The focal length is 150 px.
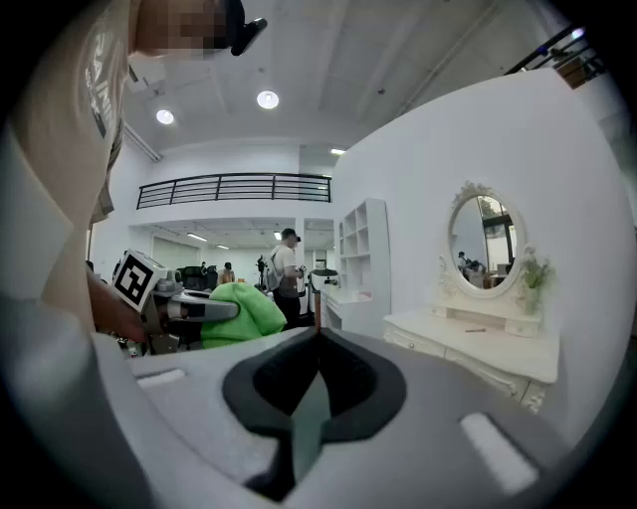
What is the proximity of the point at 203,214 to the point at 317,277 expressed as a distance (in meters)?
3.421

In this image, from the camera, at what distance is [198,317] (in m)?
0.172

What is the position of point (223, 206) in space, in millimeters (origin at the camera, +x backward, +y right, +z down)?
(-3487, -2534, -1229)

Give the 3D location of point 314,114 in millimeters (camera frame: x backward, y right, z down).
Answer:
(-3635, -146, -4249)

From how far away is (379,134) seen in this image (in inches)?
67.51

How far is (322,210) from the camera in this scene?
3.932 meters

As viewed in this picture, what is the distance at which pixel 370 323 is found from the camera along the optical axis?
60.49 inches

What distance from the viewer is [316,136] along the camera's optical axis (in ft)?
13.679

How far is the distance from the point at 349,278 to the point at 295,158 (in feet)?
13.330

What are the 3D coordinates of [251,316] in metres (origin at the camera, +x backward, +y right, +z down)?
(-0.231, -0.115, 0.110)

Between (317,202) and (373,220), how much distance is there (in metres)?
2.559

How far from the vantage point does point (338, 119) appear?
382.4 cm

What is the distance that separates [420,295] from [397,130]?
185.2 centimetres

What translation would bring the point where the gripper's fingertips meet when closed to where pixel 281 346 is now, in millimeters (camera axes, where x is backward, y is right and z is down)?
(30, -15, 1)

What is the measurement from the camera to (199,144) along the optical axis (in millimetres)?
3422

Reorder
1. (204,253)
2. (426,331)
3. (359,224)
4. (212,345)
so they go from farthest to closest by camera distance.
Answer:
(204,253) → (359,224) → (426,331) → (212,345)

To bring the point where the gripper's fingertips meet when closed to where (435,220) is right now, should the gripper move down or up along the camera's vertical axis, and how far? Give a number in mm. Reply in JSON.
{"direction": "up", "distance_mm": 321}

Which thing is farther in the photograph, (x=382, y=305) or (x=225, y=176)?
(x=225, y=176)

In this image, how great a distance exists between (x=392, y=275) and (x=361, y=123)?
5.145m

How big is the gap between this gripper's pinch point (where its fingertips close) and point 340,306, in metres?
1.527

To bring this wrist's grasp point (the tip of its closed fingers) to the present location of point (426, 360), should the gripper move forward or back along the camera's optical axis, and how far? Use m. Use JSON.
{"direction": "back", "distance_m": 0.051}

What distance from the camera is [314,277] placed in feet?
9.745

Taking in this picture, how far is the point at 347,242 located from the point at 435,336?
71.97 inches

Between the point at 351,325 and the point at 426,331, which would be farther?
the point at 351,325

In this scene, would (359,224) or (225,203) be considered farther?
(225,203)

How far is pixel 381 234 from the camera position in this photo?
168.5 centimetres

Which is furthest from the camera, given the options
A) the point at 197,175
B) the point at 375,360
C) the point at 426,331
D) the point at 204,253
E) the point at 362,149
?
the point at 204,253
